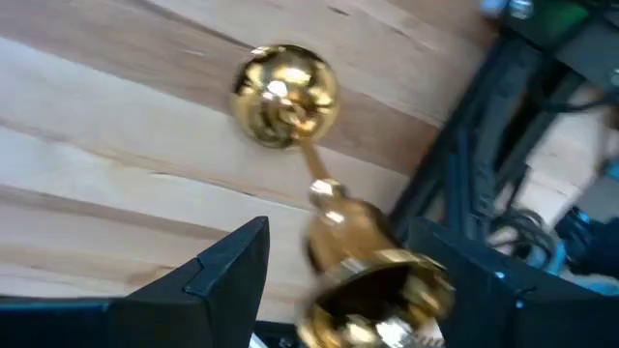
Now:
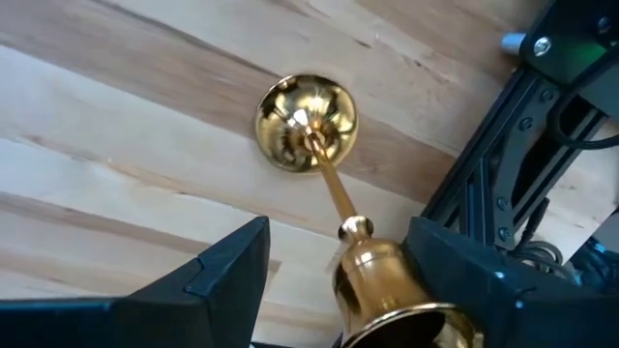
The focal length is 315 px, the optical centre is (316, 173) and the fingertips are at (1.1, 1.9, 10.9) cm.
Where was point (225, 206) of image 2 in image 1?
[207, 185]
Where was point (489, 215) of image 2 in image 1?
[472, 184]
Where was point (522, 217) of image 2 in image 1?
[504, 185]
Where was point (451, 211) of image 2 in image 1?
[434, 181]
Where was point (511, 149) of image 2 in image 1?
[492, 116]
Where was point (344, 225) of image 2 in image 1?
[313, 187]
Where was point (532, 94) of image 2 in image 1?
[513, 59]
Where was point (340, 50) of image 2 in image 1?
[316, 19]
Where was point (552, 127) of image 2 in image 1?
[533, 93]
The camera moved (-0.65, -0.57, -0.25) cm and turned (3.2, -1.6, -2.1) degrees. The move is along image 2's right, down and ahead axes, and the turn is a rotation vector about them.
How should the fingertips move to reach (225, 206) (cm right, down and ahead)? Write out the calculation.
Match in image 1: (207, 185)
Lens distortion: small
With the camera's turn undone = (207, 185) rotated by (-3.2, 1.6, 2.1) degrees = (216, 199)
Disparity in x = 216 - 225 = -9 px, too small to triangulate
Estimated depth ~ 22.2 cm
Right of the camera = (x - centre x) * depth / focal length = (225 - 316) * 22.2 / 315 = -6.4 cm
Down from the camera = (y - centre y) * depth / focal length = (206 - 173) * 22.2 / 315 = 2.3 cm
Offset = (right, down, depth) - fingertips = (-6.4, 2.3, 22.2) - (1.1, 1.9, 10.9) = (-7.5, 0.4, 11.3) cm
Between the fingers? no
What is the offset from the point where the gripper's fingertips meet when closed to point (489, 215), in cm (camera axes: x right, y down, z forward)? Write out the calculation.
Match in image 1: (472, 184)
Lens distortion: small
With the camera's turn undone = (472, 184) rotated by (-3.2, 1.6, 2.1) degrees = (483, 208)
Disparity in y = 208 - 215 = -7 px, too small to triangulate
Estimated depth ~ 19.7 cm
Right of the camera = (x - centre x) * depth / focal length = (489 - 316) * 19.7 / 315 = 10.8 cm
Down from the camera = (y - centre y) * depth / focal length = (215 - 173) * 19.7 / 315 = 2.6 cm
Offset = (right, down, depth) - fingertips = (10.8, 2.6, 19.7) - (1.1, 1.9, 10.9) = (9.7, 0.7, 8.8) cm
Between the fingers? no
